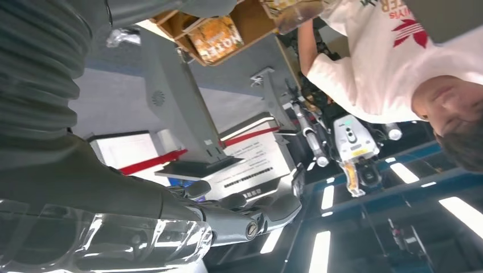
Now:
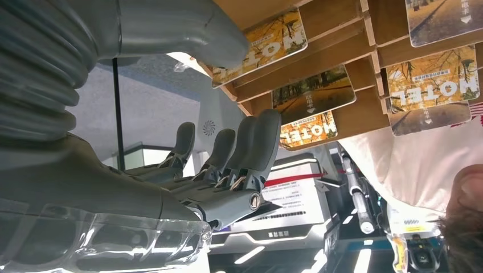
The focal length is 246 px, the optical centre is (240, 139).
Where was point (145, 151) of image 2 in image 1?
[99, 142]
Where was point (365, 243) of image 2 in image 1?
[328, 181]
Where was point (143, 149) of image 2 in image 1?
[96, 140]
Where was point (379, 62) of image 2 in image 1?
out of view
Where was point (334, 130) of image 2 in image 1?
[239, 38]
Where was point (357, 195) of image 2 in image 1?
[310, 136]
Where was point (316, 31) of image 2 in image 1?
out of view
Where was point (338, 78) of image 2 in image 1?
out of view
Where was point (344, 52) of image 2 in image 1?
out of view
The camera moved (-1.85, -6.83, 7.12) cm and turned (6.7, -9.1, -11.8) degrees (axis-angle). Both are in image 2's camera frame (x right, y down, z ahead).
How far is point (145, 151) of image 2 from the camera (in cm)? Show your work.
Match in image 1: (99, 142)
Lens distortion: small
Without the rotation = (99, 142) rotated by (-6.7, 9.1, 11.8) degrees = (146, 146)
Parallax in y = 146 - 151 = -5 px, too small to triangulate
Depth by eye: about 326.9 cm
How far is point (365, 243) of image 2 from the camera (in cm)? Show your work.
Match in image 1: (328, 181)
Lens distortion: small
Without the rotation = (328, 181) rotated by (-6.7, 9.1, 11.8) degrees = (364, 239)
Parallax in y = 239 - 243 = -4 px, too small to triangulate
Depth by eye: about 515.1 cm
